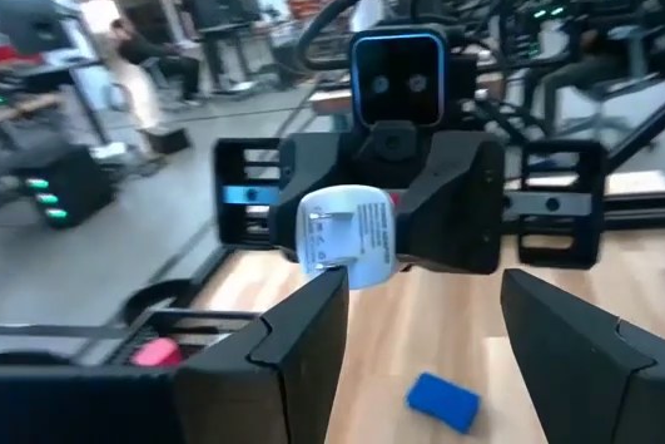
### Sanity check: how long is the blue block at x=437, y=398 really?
Best guess, 2.4 inches.

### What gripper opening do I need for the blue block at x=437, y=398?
It's about 1.3 inches across.

